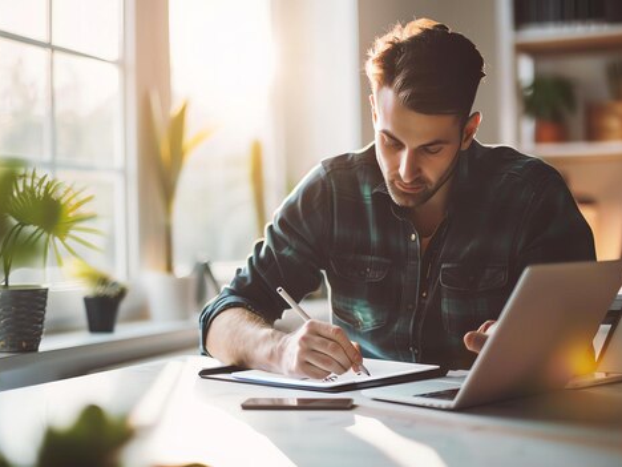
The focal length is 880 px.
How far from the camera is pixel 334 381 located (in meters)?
1.37

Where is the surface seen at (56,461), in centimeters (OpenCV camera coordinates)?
(-8, 7, 27)

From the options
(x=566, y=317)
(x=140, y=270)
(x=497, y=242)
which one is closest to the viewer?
(x=566, y=317)

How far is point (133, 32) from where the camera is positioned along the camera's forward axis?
8.69 feet

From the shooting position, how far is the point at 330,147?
3480 mm

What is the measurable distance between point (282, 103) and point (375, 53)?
1616 millimetres

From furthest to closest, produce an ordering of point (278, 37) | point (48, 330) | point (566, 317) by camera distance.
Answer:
point (278, 37) → point (48, 330) → point (566, 317)

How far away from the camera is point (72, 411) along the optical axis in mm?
268

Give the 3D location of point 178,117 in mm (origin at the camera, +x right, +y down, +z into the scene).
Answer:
(-401, -351, 2650)

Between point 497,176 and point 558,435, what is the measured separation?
1057 millimetres

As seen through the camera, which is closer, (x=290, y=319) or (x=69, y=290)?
(x=69, y=290)

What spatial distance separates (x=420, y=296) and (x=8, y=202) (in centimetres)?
169

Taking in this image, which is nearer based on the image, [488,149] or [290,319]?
[488,149]

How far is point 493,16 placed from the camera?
12.1ft

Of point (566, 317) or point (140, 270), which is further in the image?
point (140, 270)

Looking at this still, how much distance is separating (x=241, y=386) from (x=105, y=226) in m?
1.32

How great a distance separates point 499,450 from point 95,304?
1.58 metres

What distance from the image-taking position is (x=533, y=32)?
3.60 meters

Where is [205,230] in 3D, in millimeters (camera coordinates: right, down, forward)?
(-375, -9, 3101)

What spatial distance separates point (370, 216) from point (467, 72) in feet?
1.29

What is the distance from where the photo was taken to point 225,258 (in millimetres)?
3217

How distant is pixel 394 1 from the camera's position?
3561 millimetres

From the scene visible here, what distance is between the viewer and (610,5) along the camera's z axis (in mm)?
3481
